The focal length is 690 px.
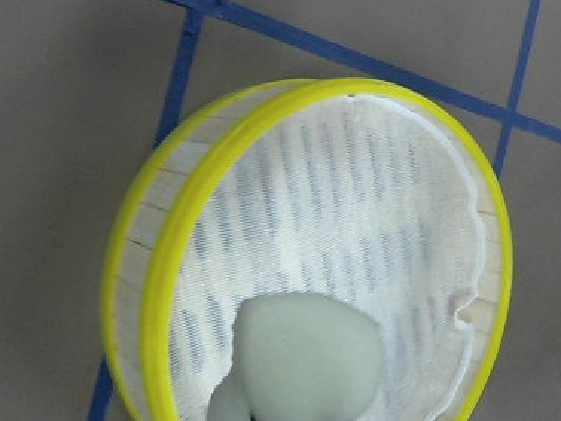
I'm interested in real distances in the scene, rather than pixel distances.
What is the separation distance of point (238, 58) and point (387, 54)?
0.102 m

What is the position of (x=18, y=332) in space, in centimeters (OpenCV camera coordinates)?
(-11.9, 5.6, 31.0)

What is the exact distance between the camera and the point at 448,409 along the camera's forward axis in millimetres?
396

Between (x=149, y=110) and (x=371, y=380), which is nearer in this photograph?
(x=371, y=380)

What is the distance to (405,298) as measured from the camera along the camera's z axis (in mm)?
407

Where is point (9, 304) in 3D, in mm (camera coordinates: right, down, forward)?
(-122, 42, 306)

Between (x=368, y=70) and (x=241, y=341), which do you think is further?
(x=368, y=70)

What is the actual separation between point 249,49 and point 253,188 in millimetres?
75

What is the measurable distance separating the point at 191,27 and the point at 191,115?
0.142 ft

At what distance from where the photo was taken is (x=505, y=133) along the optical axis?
473 millimetres

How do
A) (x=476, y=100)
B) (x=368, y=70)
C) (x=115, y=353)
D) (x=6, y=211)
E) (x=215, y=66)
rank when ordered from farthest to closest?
(x=476, y=100) > (x=368, y=70) > (x=215, y=66) > (x=115, y=353) > (x=6, y=211)

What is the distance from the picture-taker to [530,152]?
49.0 cm

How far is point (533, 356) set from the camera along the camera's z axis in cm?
52.4

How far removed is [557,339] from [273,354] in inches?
17.22

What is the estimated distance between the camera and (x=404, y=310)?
0.408 meters

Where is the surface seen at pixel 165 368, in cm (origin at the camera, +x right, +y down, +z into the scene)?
(-4.7, 6.4, 28.1)

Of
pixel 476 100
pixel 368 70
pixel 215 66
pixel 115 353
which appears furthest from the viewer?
pixel 476 100

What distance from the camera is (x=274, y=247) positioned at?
1.159 ft

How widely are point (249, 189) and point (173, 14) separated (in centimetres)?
9.3

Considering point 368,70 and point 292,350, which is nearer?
point 292,350

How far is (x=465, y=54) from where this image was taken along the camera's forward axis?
0.442 m

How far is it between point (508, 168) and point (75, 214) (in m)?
0.301

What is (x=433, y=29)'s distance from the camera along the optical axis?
425 mm
